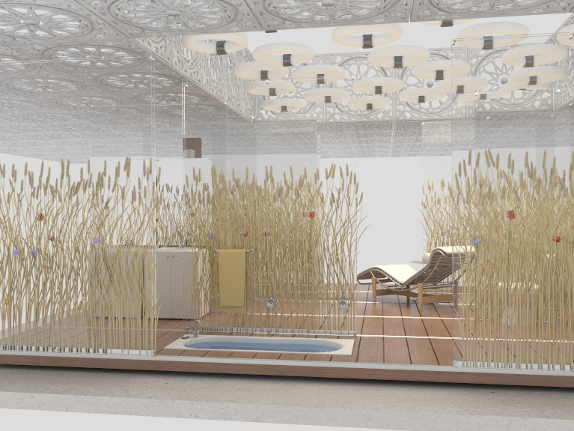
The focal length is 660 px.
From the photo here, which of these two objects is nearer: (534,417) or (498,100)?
(534,417)

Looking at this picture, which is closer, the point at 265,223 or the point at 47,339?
the point at 47,339

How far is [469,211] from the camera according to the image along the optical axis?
17.4ft

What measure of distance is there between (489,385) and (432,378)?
0.49m

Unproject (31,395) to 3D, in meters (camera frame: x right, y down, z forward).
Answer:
(-2.00, 1.41, 5.12)

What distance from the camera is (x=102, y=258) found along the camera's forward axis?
5744 mm

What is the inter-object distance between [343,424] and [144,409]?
149 cm

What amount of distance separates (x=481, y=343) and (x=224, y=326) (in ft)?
8.80

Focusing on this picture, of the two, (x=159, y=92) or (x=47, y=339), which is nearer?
(x=47, y=339)

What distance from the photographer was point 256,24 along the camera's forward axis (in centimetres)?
547

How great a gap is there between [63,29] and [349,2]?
243 cm

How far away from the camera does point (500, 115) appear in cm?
528

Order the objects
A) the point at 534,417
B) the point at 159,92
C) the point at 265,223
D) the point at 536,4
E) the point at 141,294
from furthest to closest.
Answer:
the point at 159,92 > the point at 265,223 > the point at 141,294 > the point at 536,4 > the point at 534,417

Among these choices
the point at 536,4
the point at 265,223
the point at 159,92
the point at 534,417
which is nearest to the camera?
the point at 534,417

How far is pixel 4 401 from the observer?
5.15 meters

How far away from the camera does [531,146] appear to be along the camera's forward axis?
525 centimetres

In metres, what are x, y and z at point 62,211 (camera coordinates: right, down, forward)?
(-1.99, -0.03, 5.79)

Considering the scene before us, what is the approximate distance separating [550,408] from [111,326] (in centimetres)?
354

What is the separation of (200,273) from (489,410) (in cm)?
325

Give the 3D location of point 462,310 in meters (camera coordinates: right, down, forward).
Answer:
(1.38, 0.75, 5.32)

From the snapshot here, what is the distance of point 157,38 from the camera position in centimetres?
659

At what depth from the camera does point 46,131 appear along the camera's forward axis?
5811mm

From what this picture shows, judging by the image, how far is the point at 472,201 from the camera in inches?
209
